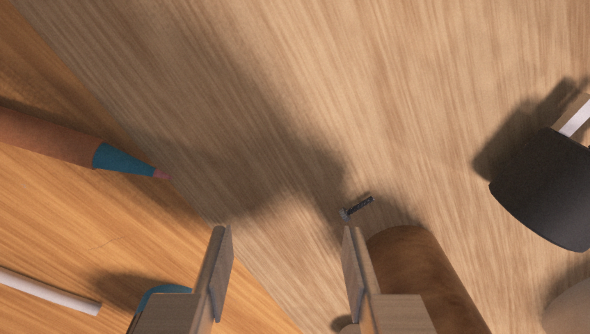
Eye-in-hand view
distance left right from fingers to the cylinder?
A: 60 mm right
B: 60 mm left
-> A
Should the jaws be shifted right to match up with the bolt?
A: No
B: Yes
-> B
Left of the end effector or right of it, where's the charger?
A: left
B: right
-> B
